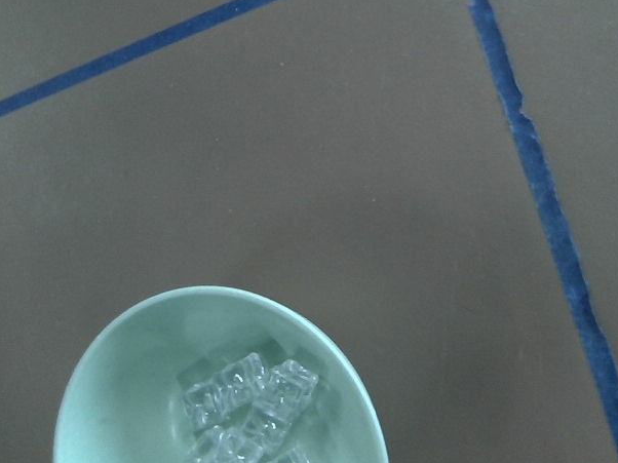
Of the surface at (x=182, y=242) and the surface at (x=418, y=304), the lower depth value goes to the surface at (x=418, y=304).
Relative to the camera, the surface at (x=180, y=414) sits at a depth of 9.1in.
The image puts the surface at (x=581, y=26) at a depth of 8.2in.
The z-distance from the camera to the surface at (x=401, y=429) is 8.4in.
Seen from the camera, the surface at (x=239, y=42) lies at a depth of 9.9in.
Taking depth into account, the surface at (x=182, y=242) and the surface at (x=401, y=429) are 5.6in apart.
